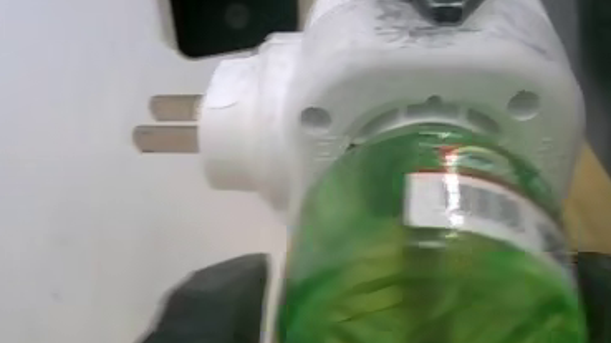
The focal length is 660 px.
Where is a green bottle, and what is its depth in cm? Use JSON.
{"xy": [429, 317], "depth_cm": 8.5}
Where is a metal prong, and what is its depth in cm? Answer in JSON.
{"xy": [151, 138], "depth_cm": 14.4}
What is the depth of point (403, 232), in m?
0.09
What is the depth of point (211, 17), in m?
0.19
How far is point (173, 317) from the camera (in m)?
0.08
